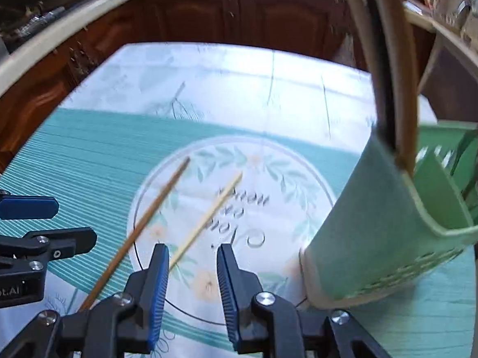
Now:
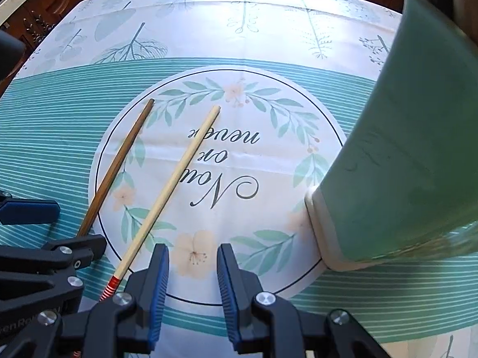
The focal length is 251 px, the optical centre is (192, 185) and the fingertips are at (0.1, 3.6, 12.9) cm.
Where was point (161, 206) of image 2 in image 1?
[188, 244]
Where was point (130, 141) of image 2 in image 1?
[167, 190]
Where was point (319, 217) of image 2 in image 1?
[308, 264]
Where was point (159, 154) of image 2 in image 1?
[190, 203]
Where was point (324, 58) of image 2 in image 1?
[332, 137]
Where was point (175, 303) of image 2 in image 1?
[190, 320]
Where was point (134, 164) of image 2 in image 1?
[169, 209]
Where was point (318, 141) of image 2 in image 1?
[315, 207]
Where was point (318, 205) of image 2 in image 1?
[308, 255]
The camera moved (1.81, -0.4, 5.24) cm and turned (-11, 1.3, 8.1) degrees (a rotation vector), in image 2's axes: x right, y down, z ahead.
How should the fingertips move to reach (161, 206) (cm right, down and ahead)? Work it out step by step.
In image 1: (188, 244)
Lens distortion: small
With the camera's turn undone = (188, 244) rotated by (11, -1.3, -8.1) degrees = (187, 195)
Disparity in x = 187 - 161 = 26 px
Pixels from centre = 187 - 192 = -5 px
Depth = (focal length * move right - pixels from centre * move ahead) / disparity = (251 * 1.81 - (-5) * 5.24) / 26 = (454.31 - (-26.2)) / 26 = 480.51 / 26 = 18.5 cm
Right of the camera = (x - centre x) * depth / focal length = (161 - 192) * 18.5 / 251 = -2.3 cm
Down from the camera = (y - centre y) * depth / focal length = (206 - 185) * 18.5 / 251 = 1.5 cm
Offset = (right, down, depth) - fingertips = (-2.3, 1.5, 18.5) - (0.1, 3.6, 12.9) = (-2.4, -2.1, 5.6) cm
Would the fingertips close on that exact spot? no
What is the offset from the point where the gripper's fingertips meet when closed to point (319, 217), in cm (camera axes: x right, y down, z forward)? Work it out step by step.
In image 1: (308, 264)
Lens distortion: too large to triangulate
Depth by eye: about 13.8 cm
Right of the camera: about 7.7 cm
Down from the camera: about 1.9 cm
Offset = (right, down, depth) - fingertips = (7.7, 1.9, 13.8) - (0.1, 3.6, 12.9) = (7.6, -1.7, 0.9) cm
Would the fingertips close on that exact spot? no
